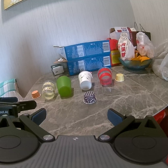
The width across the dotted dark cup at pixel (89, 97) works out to 0.04 meters.
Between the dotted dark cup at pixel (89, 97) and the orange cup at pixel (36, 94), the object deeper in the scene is the orange cup.
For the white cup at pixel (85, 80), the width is 0.06 meters.
